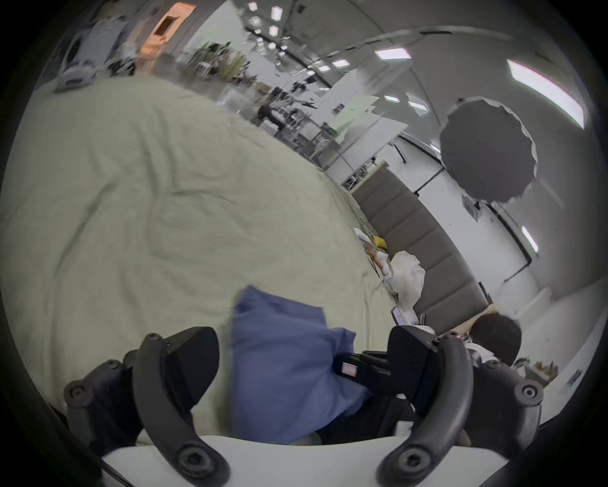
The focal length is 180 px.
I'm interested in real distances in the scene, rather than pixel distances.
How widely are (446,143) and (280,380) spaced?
5.209ft

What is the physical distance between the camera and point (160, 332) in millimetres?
126

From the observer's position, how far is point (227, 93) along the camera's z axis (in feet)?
10.929

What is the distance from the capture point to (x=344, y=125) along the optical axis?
3250 mm

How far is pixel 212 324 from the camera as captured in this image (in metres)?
0.174

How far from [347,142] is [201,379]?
4077 millimetres

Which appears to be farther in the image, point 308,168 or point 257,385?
point 308,168

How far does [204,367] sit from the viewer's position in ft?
0.225

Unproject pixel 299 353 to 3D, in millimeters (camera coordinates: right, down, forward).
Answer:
(-6, 143, 208)

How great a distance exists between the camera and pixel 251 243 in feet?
0.989

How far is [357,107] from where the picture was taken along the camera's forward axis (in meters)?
3.194

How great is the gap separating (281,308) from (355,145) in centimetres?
362.5

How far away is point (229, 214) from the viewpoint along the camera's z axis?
0.998ft

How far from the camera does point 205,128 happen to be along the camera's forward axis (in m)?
0.436

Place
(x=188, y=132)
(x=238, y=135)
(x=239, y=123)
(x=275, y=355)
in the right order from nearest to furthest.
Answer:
(x=275, y=355) → (x=188, y=132) → (x=238, y=135) → (x=239, y=123)

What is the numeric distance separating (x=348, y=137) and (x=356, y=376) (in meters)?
4.133

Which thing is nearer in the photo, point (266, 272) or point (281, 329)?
point (281, 329)

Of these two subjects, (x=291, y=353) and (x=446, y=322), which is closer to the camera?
(x=291, y=353)

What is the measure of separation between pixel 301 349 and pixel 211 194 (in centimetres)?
30.0

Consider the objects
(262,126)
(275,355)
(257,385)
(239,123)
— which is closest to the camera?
(257,385)

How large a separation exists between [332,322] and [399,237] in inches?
31.40

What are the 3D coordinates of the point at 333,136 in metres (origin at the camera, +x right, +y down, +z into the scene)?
(0.626, -2.298, 3.362)

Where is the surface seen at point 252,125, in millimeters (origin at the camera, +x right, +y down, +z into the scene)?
(-270, -619, 783)
